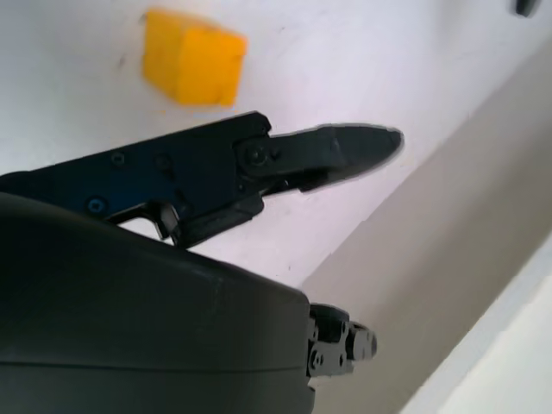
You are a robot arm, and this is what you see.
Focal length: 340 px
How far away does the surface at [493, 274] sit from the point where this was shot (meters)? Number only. 0.504
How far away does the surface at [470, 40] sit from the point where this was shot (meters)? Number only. 0.478
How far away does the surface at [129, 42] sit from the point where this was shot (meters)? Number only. 0.229
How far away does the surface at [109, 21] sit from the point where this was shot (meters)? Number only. 0.214
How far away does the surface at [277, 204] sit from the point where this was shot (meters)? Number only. 0.450
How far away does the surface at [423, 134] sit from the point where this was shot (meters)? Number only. 0.570
